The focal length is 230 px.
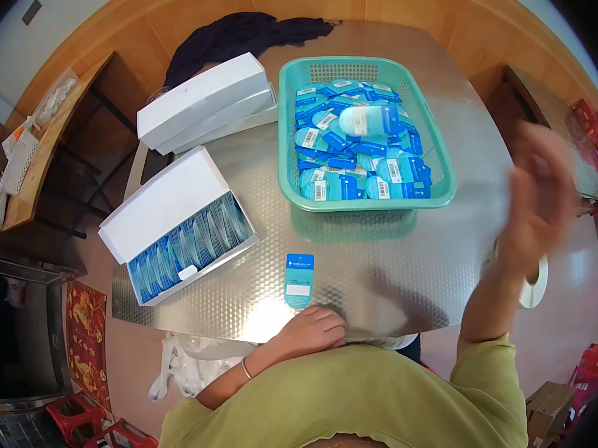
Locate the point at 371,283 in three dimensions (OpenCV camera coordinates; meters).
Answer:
(0.188, 0.151, 0.553)

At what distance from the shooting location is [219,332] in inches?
100.31

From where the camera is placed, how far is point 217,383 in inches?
11.40

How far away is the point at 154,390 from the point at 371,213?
1268mm

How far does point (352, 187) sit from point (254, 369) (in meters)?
0.327

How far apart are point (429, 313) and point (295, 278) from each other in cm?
39.8

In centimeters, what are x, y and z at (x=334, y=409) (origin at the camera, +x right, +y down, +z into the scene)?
(4.0, 18.6, 17.3)

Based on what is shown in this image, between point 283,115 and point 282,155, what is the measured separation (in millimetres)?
89

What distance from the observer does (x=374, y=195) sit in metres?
0.360

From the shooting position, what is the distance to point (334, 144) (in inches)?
15.01

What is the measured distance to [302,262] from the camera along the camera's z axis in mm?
402

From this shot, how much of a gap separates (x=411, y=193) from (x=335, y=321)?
9.81 inches

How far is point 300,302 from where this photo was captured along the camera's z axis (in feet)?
1.243

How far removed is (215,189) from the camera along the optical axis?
39.0 cm

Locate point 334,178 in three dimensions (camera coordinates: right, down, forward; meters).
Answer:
(0.061, -0.079, 0.391)

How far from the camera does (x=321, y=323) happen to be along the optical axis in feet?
1.024

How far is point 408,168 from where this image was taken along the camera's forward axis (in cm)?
37.1
